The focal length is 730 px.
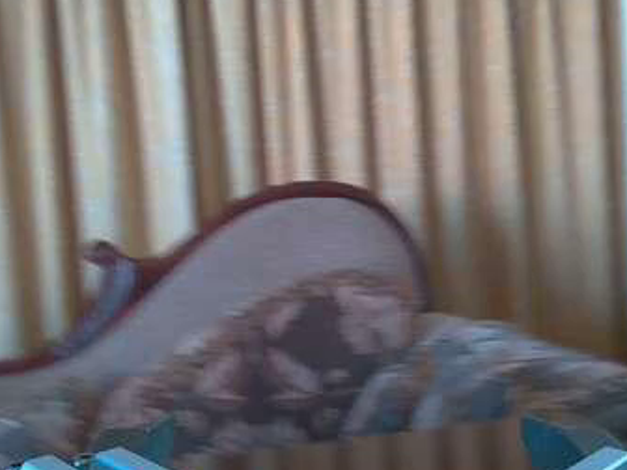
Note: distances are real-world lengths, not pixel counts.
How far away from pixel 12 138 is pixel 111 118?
298 millimetres

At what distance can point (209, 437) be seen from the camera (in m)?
1.47

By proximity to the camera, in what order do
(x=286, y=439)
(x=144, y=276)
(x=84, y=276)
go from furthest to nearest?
(x=84, y=276) > (x=144, y=276) > (x=286, y=439)

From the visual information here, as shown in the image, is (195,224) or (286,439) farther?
(195,224)

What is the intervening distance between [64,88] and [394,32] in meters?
1.08

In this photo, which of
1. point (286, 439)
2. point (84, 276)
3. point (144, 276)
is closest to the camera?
point (286, 439)

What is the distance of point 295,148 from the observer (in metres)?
2.41

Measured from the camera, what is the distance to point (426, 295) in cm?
190.1

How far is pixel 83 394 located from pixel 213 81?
114.5 cm

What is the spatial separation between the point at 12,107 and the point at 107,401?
106.5 cm

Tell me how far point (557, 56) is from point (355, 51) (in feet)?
2.39

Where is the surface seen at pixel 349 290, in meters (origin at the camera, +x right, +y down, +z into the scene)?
(0.080, 0.121, 1.596)

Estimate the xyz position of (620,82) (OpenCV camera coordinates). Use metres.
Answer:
(1.081, -0.534, 2.579)

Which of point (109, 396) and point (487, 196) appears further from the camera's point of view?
point (487, 196)

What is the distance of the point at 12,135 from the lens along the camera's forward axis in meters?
2.20

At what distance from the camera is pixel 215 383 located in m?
1.52

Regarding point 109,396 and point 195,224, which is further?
point 195,224

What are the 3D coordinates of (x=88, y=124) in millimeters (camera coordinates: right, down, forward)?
(-684, -337, 2240)

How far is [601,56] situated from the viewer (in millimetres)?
2581

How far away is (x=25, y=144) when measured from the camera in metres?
2.21

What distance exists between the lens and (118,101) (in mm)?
2259

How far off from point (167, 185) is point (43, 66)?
0.51 metres

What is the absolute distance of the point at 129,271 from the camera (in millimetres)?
1789
